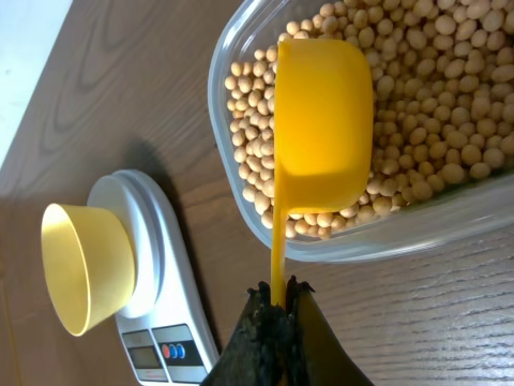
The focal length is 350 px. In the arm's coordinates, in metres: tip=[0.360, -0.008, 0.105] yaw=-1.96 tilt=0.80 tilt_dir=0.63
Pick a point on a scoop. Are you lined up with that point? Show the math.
Scoop: at (323, 107)
Spot straight below the gripper: (418, 250)
Error right in the picture ≈ 0.005 m (as if seen from straight overhead; perspective puts the point's pixel left of the landing spot)
Error up in the picture ≈ 0.059 m
Picture right, in the arm's axes = (cos(yaw), sin(yaw)) = (cos(-1.96), sin(-1.96)) = (-0.379, -0.925)
Picture up, in the arm's axes = (-sin(yaw), cos(yaw)) = (0.925, -0.379)
Move = error right × picture right + error up × picture up = 0.005 × (-0.379, -0.925) + 0.059 × (0.925, -0.379) = (0.053, -0.027) m
Target = tip + move = (0.360, -0.008) + (0.053, -0.027) = (0.413, -0.035) m
Length of the move = √(0.053² + (-0.027)²) = 0.059 m
Lined up (within 0.02 m)? 0.059 ≥ 0.02, so no
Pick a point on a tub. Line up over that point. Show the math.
Tub: at (222, 98)
Spot straight below the gripper: (418, 250)
Error right in the picture ≈ -0.067 m
Error up in the picture ≈ 0.076 m
Picture right, in the arm's axes = (cos(yaw), sin(yaw)) = (cos(-1.96), sin(-1.96)) = (-0.379, -0.925)
Picture up, in the arm's axes = (-sin(yaw), cos(yaw)) = (0.925, -0.379)
Move = error right × picture right + error up × picture up = -0.067 × (-0.379, -0.925) + 0.076 × (0.925, -0.379) = (0.096, 0.033) m
Target = tip + move = (0.360, -0.008) + (0.096, 0.033) = (0.456, 0.025) m
Length of the move = √(0.096² + 0.033²) = 0.102 m
Already lined up (within 0.02 m)? 0.102 ≥ 0.02, so no
